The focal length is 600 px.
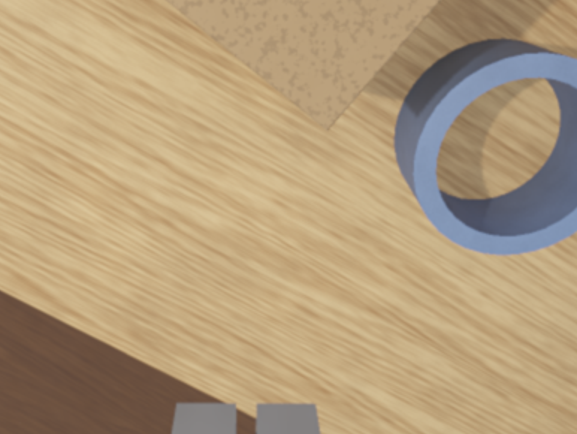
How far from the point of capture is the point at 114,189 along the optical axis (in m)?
0.332

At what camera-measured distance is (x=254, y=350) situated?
14.92 inches

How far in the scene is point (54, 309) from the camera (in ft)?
1.190

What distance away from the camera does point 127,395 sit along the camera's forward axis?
60.62 inches

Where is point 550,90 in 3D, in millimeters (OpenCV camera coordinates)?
(134, -65, 319)

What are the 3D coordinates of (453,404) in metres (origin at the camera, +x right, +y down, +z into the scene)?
(0.108, 0.123, 0.400)

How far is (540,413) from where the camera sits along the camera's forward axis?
0.405 metres

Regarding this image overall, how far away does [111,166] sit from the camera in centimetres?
32.7

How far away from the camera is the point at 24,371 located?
150.1 cm

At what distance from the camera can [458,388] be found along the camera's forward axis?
0.395 meters

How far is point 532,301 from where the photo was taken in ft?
1.213
